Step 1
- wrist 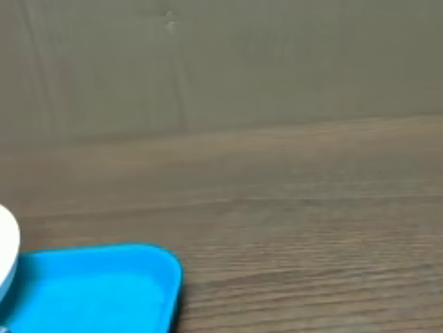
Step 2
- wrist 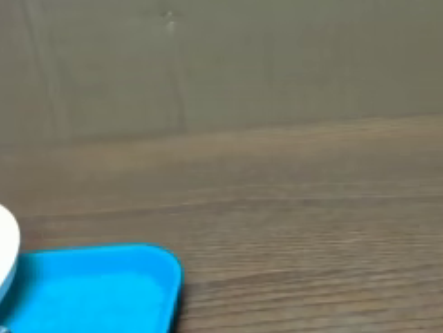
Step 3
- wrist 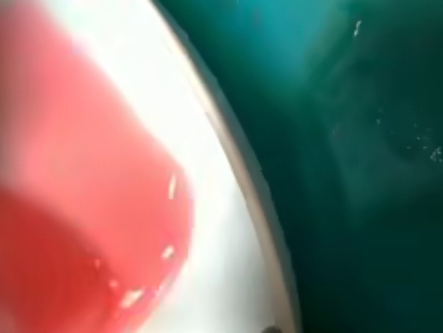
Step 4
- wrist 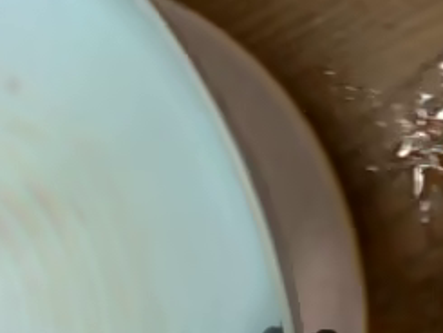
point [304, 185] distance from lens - 15.5 cm
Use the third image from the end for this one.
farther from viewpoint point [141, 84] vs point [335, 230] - Point [141, 84]
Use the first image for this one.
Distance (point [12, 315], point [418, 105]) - 42.2 cm
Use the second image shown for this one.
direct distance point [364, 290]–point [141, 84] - 36.0 cm
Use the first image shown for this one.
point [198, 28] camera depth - 60.1 cm
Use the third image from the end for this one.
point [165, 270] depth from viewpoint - 41.8 cm
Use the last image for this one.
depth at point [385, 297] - 15.6 cm
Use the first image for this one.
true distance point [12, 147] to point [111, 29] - 18.8 cm
